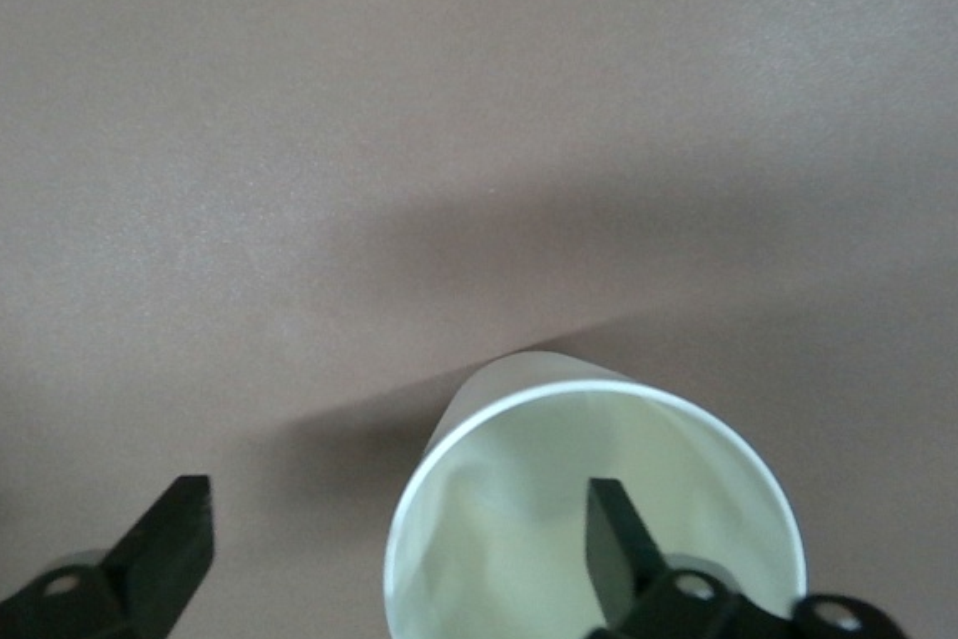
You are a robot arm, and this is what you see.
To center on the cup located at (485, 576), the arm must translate right.
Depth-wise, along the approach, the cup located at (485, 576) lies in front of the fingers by 1.5 cm.
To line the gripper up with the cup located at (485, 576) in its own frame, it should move 2.3 cm right and 2.5 cm down.
